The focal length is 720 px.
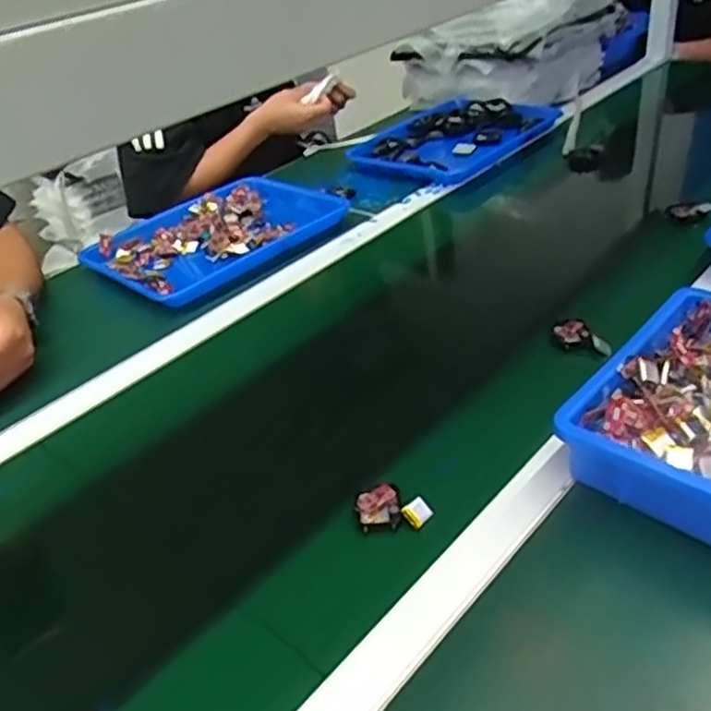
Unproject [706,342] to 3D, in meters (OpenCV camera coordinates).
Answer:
(0.317, -0.012, 0.646)

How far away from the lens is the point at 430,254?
2.655 metres

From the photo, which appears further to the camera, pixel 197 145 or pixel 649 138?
pixel 649 138

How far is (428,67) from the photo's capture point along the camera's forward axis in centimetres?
132.4

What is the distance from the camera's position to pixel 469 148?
3.882ft

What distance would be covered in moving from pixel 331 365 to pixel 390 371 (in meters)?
0.127

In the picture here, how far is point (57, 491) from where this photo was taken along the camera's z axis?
4.417ft

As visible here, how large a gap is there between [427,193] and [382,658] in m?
0.722

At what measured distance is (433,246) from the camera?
2.575 meters

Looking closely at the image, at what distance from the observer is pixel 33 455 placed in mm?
1326

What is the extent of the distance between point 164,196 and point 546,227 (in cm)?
75.6

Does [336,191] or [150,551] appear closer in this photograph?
[336,191]

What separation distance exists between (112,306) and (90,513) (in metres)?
0.615

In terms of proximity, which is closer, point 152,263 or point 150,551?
point 152,263

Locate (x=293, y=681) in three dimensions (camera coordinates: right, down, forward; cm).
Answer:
(-4.1, 21.6, 47.3)

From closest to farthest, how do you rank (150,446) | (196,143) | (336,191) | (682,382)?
1. (682,382)
2. (336,191)
3. (196,143)
4. (150,446)

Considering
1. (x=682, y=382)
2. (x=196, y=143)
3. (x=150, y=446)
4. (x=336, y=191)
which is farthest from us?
(x=150, y=446)

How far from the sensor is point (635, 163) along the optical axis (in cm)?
170.5

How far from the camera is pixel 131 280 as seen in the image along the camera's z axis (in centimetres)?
91.0

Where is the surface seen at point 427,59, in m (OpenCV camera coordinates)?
(0.134, -0.549, 1.329)

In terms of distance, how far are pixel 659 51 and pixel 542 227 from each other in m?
0.490

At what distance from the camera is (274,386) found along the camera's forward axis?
1.526 m

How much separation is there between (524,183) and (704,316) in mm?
733
